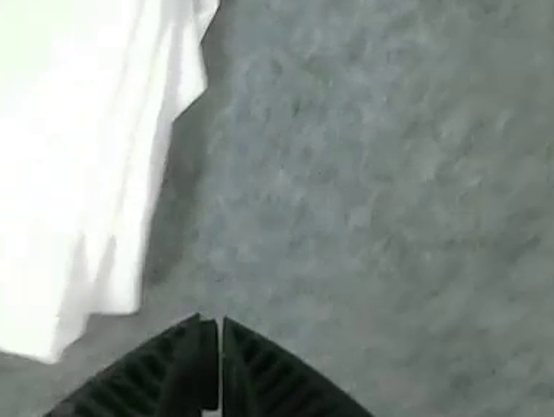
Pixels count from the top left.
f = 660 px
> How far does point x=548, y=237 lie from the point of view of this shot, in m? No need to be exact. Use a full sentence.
In camera coordinates, point x=548, y=237 has a depth of 0.24m.
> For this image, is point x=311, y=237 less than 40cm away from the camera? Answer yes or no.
yes
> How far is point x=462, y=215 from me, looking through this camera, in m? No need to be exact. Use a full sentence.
In this image, the depth of point x=462, y=215 is roughly 0.23m.
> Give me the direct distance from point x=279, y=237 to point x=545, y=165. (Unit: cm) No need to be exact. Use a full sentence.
A string stretched from point x=279, y=237 to point x=545, y=165 would measure 9cm.
